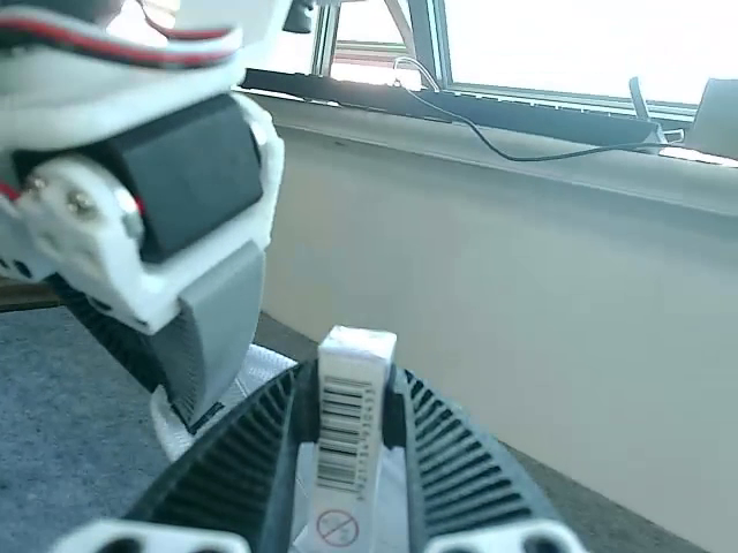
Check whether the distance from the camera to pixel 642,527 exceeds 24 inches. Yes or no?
No.
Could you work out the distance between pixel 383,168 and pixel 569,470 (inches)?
Around 12.8 inches.
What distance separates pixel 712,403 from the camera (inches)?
Around 14.8 inches.
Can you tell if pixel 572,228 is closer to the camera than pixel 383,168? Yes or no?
Yes.
